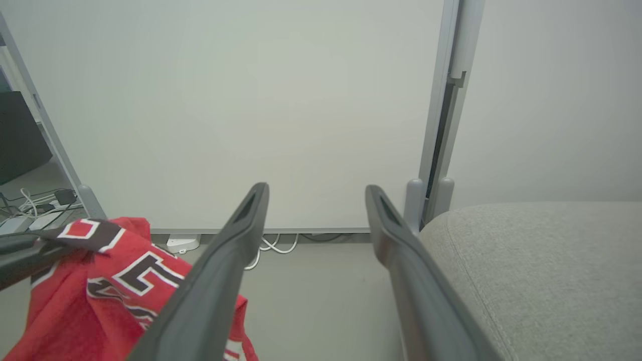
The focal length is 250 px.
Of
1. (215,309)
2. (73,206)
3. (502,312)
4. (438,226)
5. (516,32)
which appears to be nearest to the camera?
(215,309)

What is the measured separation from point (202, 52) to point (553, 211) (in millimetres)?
685

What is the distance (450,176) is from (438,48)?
1.025ft

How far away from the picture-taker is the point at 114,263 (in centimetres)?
13.2

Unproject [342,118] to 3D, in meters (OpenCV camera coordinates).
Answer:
(0.057, -0.142, 0.574)

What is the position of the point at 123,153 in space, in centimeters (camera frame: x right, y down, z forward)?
(-52.5, -6.9, 64.6)

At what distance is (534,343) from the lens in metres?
0.186

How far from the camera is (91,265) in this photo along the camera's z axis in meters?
0.137

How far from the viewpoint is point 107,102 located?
0.581 m

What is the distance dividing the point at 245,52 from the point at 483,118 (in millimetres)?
554

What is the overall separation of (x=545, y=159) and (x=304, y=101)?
0.618 m

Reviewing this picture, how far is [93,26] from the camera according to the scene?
0.503 metres

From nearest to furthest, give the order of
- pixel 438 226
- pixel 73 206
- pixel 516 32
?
pixel 438 226 < pixel 516 32 < pixel 73 206

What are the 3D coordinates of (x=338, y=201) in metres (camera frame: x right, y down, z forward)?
(0.056, 0.063, 0.685)

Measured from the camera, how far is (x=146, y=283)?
133 millimetres

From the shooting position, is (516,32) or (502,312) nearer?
(502,312)

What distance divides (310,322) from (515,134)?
0.658 meters

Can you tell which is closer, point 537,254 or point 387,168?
point 537,254

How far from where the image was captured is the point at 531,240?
272mm

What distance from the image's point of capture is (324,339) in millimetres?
531

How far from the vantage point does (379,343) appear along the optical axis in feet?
1.700

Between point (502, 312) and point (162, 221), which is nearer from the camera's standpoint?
point (502, 312)

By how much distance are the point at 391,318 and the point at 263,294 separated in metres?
0.325
